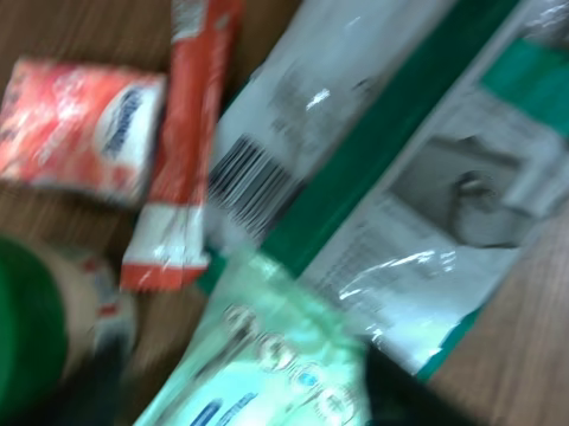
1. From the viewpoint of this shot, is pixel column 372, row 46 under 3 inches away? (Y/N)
N
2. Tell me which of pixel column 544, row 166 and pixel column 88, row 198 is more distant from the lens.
Pixel column 88, row 198
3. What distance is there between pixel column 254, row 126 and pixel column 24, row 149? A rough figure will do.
Roughly 4 inches
